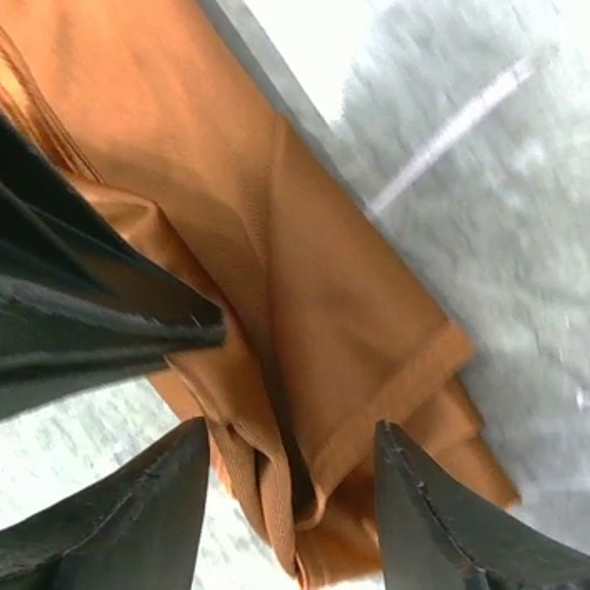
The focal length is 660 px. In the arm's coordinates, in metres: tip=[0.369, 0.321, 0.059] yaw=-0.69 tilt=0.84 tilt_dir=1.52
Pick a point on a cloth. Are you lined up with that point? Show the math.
Cloth: at (95, 52)
Spot straight below the gripper: (352, 405)
Error right in the image ~ -0.092 m
Error up in the image ~ 0.097 m
Image right, in the arm's axes = (cos(yaw), sin(yaw)) = (cos(-0.69), sin(-0.69)) = (0.771, -0.637)
Image up, in the arm's axes = (-sin(yaw), cos(yaw)) = (0.637, 0.771)
Move = error right * image right + error up * image up = -0.092 * (0.771, -0.637) + 0.097 * (0.637, 0.771) = (-0.009, 0.133) m
Target = tip + move = (0.369, 0.321) + (-0.009, 0.133) = (0.360, 0.454) m
Distance to move = sqrt((-0.009)**2 + 0.133**2) = 0.133 m
Lined up (within 0.02 m)? 0.133 >= 0.02, so no
